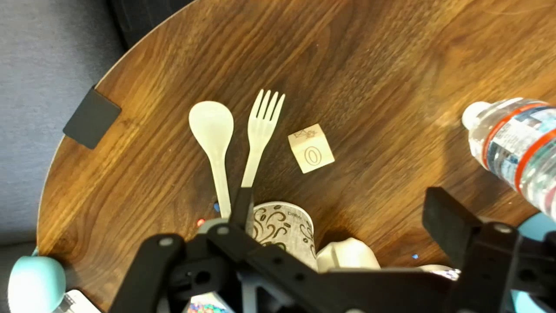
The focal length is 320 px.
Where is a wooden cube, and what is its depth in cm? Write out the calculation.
Position in the image: (312, 150)
Endpoints: (302, 129), (319, 168)
Size in pixels = sqrt((319 - 302)^2 + (168 - 129)^2) = 43 px
Real size: about 3.7 cm
Distance from the camera = focal length * real size / size in pixels = 320 * 3.7 / 43 = 27.5 cm
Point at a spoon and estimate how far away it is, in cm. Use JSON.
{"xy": [211, 124], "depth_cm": 27.4}
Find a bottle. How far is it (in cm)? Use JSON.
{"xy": [512, 141], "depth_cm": 21.9}
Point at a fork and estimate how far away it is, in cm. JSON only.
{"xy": [263, 124], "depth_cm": 28.3}
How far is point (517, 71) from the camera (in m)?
0.281
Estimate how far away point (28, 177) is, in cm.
99.9
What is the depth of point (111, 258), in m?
0.351
